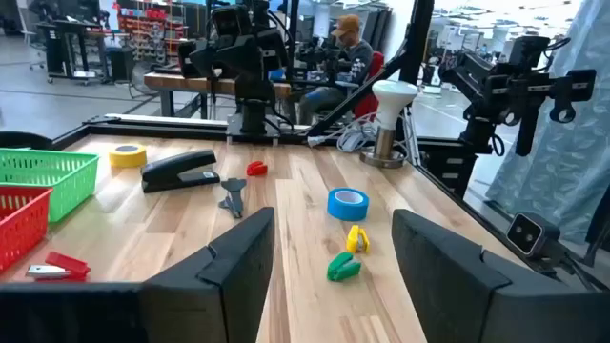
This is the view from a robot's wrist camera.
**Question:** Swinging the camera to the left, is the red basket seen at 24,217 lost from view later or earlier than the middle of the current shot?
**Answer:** later

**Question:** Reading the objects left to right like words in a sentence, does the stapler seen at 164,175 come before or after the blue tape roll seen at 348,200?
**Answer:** before

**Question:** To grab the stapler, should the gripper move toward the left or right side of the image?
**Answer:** left

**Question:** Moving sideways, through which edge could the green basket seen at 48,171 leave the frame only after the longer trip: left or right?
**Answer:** right

